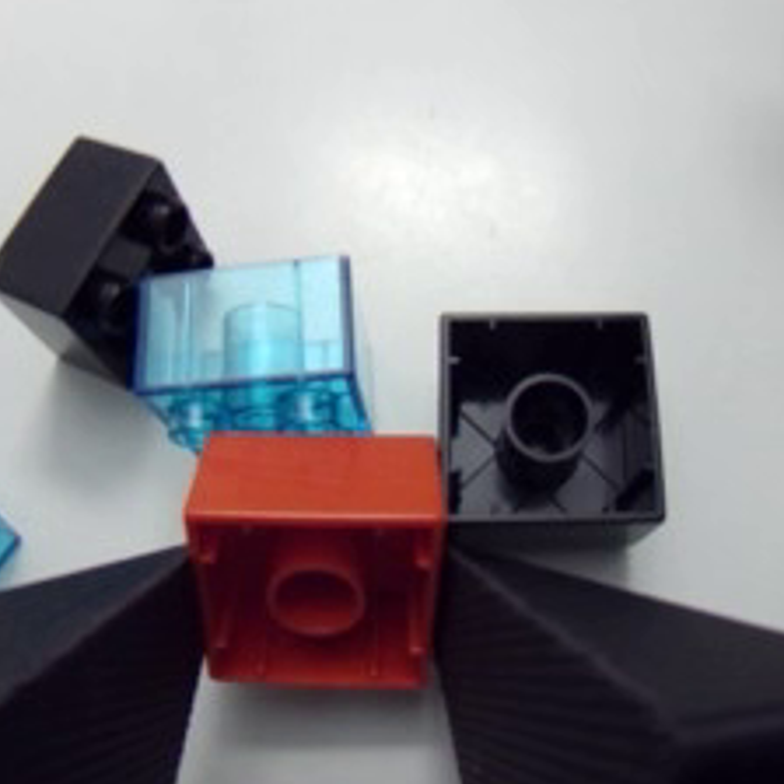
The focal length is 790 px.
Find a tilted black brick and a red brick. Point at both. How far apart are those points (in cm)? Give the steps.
Tilted black brick: pixel (99, 253), depth ≈ 12.1 cm
Red brick: pixel (320, 551), depth ≈ 9.5 cm
Offset across the image ≈ 5.3 cm
Depth offset = 12.1 − 9.5 = 2.6 cm
Total distance = √(offset across the image² + depth offset²) = √(5.3² + 2.6²) = 5.9 cm
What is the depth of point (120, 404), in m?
0.143
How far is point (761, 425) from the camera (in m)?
0.123
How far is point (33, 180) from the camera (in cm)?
17.1
